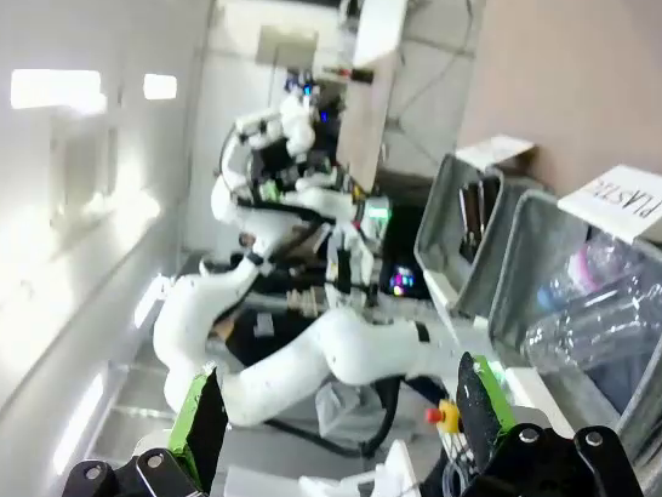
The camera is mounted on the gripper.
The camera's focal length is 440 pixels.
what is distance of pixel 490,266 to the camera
0.522 meters.
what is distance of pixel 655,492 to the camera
0.214 meters.
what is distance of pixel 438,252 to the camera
0.701 meters.
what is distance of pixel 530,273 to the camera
0.479 meters.
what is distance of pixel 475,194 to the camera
0.619 meters.
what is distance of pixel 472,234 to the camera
0.639 meters.
